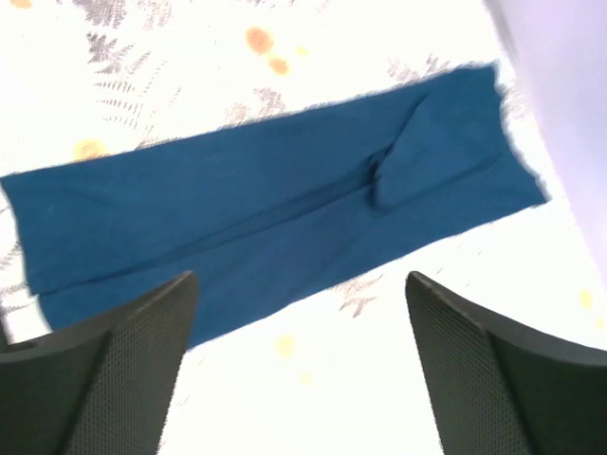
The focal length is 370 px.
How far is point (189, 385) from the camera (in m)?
0.375
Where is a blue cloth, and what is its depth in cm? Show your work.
Pixel: (281, 208)
Opposite edges: (27, 278), (517, 162)
Size in the image = sqrt((517 - 27)**2 + (278 - 162)**2) = 504 px
Actual size ~ 61.5 cm
Depth = focal length * actual size / size in the image = 370 * 61.5 / 504 = 45.1 cm
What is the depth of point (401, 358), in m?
0.443
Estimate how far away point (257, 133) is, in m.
0.432
